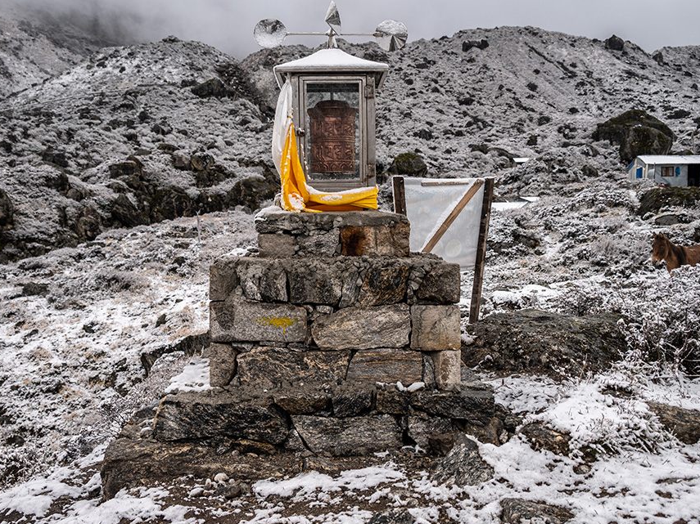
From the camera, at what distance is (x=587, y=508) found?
3.14 m

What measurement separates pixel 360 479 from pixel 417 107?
127 feet

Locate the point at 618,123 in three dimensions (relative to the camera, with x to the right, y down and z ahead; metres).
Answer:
(18.51, -9.59, 33.61)

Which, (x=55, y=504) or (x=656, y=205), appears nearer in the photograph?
(x=55, y=504)

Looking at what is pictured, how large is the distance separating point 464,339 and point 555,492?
9.73 ft

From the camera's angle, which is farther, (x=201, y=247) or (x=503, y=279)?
(x=201, y=247)

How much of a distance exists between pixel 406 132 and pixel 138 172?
19.0 metres

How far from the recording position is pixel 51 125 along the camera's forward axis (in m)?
25.4

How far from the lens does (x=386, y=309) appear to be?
4.41 m

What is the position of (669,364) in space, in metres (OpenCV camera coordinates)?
(3.10, 0.99, 4.77)

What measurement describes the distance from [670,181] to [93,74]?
40485 mm

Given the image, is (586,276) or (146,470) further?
(586,276)

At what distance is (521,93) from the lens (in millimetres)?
43279

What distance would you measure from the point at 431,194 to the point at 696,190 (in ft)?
48.0

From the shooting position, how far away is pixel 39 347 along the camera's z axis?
9.11m

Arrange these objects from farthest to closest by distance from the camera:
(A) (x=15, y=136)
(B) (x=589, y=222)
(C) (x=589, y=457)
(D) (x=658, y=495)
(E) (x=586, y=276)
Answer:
1. (A) (x=15, y=136)
2. (B) (x=589, y=222)
3. (E) (x=586, y=276)
4. (C) (x=589, y=457)
5. (D) (x=658, y=495)

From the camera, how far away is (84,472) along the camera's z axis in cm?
456

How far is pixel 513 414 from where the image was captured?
14.6 feet

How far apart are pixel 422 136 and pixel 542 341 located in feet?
97.3

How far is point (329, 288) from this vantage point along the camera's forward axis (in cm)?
435

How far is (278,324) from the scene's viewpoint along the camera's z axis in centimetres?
437

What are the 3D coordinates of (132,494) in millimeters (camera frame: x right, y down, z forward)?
(-1705, 1820, 3702)

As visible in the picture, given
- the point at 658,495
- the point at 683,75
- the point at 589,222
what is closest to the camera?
the point at 658,495
